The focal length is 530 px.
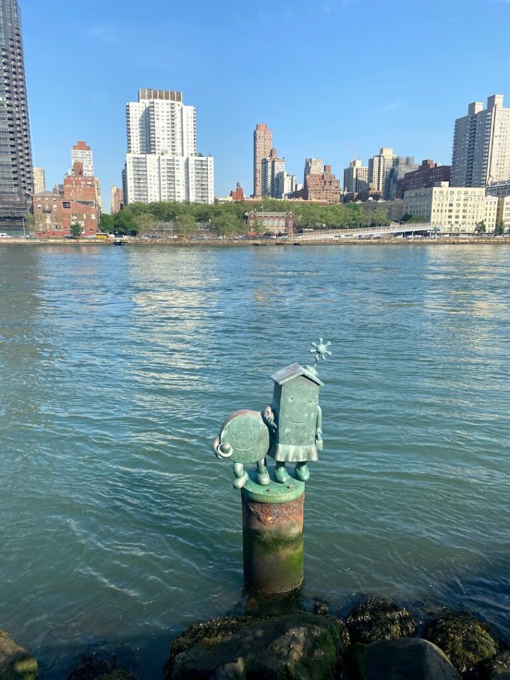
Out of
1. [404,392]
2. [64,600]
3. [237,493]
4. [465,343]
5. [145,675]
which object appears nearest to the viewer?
[145,675]

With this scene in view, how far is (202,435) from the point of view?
1005 centimetres

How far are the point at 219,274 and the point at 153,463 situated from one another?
149 feet

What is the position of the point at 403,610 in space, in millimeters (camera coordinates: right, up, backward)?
(1450, -2643, -5168)

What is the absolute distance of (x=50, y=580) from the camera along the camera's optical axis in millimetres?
6016

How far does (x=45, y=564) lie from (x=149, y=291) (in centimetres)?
3208

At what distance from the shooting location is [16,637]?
5152 millimetres

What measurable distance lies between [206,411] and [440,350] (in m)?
9.46

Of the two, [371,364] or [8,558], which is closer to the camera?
[8,558]

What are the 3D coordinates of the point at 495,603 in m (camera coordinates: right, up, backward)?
(2.48, -2.73, -5.47)

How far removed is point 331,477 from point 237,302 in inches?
934

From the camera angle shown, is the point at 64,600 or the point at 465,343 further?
the point at 465,343

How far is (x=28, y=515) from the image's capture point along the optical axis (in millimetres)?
7352

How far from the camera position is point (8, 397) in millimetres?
12586

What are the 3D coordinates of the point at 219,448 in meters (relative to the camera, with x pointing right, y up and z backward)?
(-0.34, -1.03, -5.03)

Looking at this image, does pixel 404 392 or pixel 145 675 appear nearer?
pixel 145 675

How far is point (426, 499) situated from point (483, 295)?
95.6ft

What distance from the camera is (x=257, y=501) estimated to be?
16.5 ft

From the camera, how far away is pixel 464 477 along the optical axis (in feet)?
27.3

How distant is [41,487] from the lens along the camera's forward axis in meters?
8.16

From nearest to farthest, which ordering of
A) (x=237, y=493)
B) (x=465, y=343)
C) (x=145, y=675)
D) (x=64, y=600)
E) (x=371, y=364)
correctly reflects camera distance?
(x=145, y=675) < (x=64, y=600) < (x=237, y=493) < (x=371, y=364) < (x=465, y=343)

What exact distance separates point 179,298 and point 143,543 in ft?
89.7

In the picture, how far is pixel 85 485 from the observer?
8211 mm
